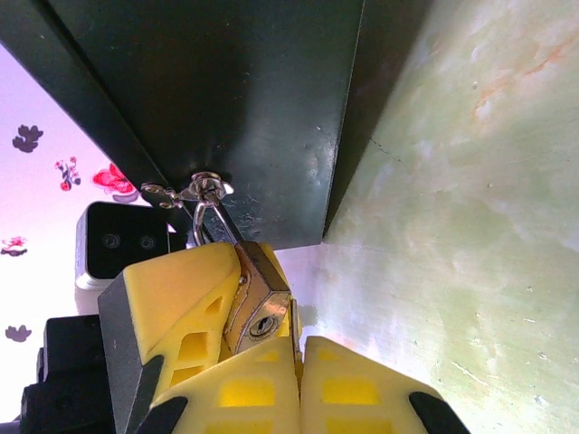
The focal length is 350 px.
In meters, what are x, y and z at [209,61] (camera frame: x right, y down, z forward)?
(-0.023, -0.043, 0.096)

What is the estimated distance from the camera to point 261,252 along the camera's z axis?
116 millimetres

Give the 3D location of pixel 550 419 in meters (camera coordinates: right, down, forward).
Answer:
(0.073, 0.057, 0.098)

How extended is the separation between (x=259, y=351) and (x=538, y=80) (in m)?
0.106

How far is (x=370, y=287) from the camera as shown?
0.195 m

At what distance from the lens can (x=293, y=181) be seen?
0.166 meters

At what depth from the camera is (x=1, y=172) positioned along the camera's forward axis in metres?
0.665

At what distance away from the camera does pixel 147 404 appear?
0.342ft

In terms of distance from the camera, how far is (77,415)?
4.95 inches

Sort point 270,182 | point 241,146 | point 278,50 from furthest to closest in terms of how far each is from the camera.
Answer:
point 270,182, point 241,146, point 278,50

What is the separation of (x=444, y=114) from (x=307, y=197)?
7.8cm

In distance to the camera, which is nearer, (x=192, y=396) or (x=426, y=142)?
(x=192, y=396)

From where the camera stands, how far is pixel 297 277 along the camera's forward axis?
12.92 inches

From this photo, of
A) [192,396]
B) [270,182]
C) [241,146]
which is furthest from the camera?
[270,182]

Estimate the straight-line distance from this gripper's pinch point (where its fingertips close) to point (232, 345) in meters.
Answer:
0.028

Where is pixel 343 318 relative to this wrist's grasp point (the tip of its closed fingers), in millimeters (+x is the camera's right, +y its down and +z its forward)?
(32, 30, 138)

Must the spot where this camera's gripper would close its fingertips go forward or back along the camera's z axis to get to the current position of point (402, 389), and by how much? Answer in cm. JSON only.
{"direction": "back", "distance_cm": 2.9}

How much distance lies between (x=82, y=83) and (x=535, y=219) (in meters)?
0.131

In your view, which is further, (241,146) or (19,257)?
(19,257)

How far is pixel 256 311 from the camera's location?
0.339ft

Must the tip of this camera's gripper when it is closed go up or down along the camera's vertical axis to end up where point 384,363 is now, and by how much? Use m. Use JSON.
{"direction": "down", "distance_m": 0.039}

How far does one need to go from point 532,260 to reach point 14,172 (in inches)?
32.96

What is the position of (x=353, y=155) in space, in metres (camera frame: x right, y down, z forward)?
(0.037, -0.037, 0.210)

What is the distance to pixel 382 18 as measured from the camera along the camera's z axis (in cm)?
17.5

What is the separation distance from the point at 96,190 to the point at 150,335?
0.710 metres

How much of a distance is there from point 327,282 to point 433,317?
0.116 m
